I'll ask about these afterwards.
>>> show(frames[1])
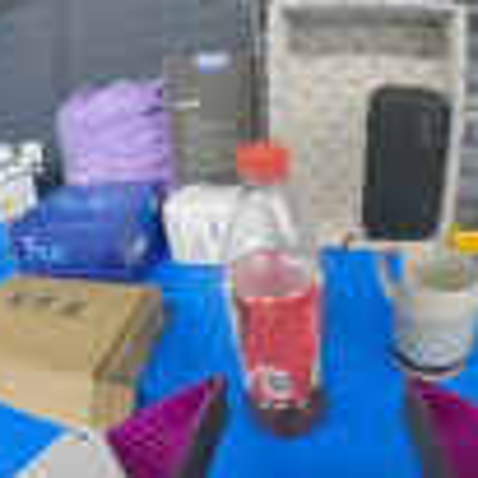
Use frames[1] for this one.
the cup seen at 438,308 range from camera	12in
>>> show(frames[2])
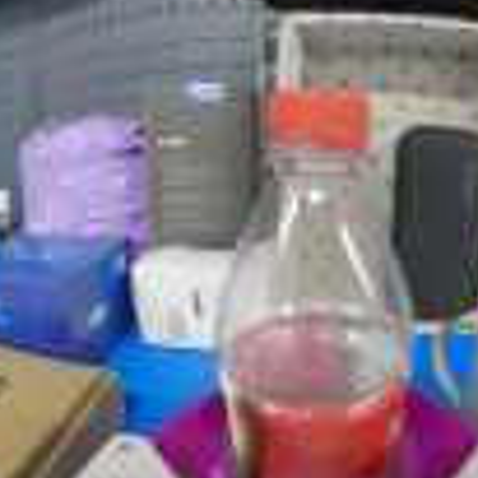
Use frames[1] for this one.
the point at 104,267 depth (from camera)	20in
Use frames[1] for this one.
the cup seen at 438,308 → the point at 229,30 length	26in
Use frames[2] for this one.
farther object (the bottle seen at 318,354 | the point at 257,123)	The point at 257,123
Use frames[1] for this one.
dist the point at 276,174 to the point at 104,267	14in
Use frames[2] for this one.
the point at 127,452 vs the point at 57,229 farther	The point at 57,229
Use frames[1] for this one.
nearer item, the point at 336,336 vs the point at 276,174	The point at 276,174
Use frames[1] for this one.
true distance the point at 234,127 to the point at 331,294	11in
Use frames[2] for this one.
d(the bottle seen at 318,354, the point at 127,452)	2in
